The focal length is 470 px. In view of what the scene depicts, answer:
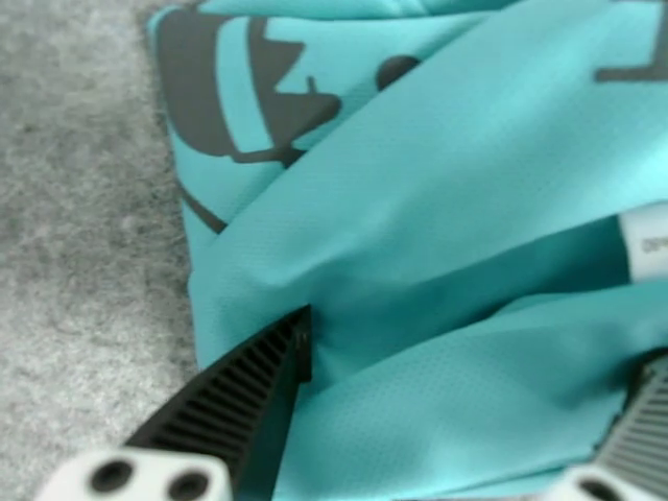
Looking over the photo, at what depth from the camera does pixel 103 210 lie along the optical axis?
0.457ft

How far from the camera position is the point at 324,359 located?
0.123 metres

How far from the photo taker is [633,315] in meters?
0.091

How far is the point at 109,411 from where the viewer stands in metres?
0.158

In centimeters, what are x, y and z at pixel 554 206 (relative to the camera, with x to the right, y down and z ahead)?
(4.2, -0.9, 9.1)

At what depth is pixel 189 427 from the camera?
83 mm

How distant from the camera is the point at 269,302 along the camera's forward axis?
4.63 inches

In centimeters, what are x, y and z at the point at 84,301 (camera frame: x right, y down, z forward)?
(-7.8, 1.6, 14.7)

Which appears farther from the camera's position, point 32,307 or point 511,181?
point 32,307

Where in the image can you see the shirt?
[418,209]

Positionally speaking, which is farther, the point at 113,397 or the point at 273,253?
the point at 113,397

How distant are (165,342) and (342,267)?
0.074m

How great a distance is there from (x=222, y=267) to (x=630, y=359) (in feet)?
0.298

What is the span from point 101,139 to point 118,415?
3.56 inches

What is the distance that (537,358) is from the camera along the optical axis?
0.097 meters

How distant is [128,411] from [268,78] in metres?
0.118

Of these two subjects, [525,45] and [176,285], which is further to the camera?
[176,285]

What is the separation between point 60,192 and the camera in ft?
0.453
